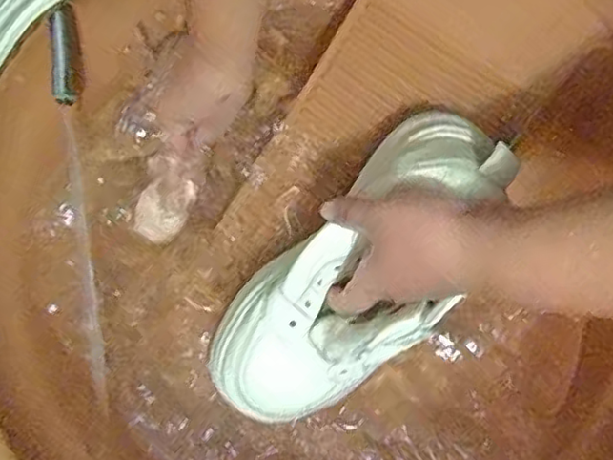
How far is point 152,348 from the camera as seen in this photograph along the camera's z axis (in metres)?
0.465

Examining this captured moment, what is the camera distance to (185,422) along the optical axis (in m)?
0.452

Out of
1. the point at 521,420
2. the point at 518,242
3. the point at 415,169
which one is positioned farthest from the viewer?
the point at 521,420

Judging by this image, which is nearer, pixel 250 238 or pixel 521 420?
pixel 521 420

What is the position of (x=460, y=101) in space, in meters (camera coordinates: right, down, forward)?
(0.113, -0.094, 0.464)

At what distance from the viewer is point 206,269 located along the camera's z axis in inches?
18.91

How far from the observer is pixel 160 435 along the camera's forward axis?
44.6 centimetres

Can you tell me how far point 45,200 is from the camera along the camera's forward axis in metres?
0.468

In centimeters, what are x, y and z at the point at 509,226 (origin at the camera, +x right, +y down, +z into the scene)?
(9.4, -0.2, 29.4)

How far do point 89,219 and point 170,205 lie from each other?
6.9 cm

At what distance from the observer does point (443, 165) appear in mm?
365

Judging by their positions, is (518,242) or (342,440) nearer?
(518,242)

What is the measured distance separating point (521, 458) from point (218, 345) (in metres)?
0.213

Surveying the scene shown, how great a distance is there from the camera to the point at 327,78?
1.543ft

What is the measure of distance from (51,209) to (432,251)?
0.965 ft

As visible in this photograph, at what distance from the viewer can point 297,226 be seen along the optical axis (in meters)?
0.481

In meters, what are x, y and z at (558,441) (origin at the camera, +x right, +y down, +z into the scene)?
(0.159, 0.133, 0.400)

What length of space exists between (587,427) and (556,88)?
22.7cm

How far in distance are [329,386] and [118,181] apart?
0.219m

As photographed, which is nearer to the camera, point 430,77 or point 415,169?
point 415,169

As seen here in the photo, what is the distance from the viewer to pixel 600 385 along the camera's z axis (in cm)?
40.8

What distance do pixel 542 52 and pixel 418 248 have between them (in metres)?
0.212

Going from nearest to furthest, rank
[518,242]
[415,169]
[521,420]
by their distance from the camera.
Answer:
[518,242] < [415,169] < [521,420]
